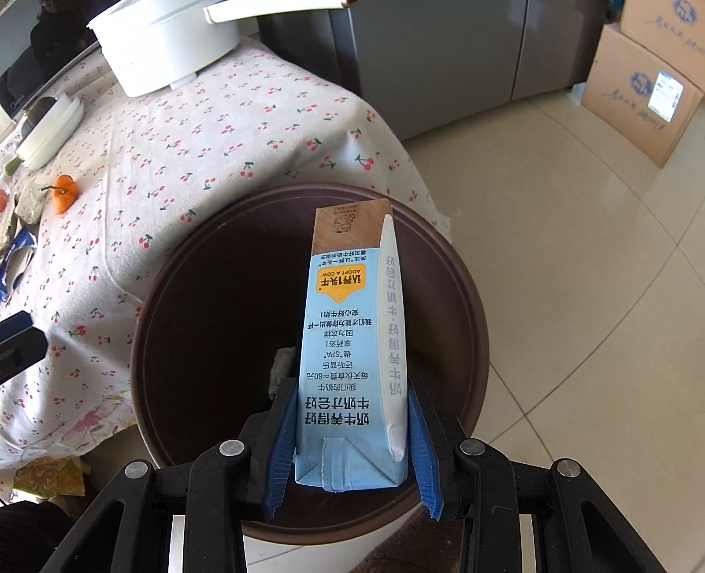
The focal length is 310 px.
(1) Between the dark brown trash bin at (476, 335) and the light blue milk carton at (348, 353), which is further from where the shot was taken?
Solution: The dark brown trash bin, by depth.
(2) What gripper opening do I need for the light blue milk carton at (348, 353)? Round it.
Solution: The light blue milk carton at (348, 353): about 0.04 m.
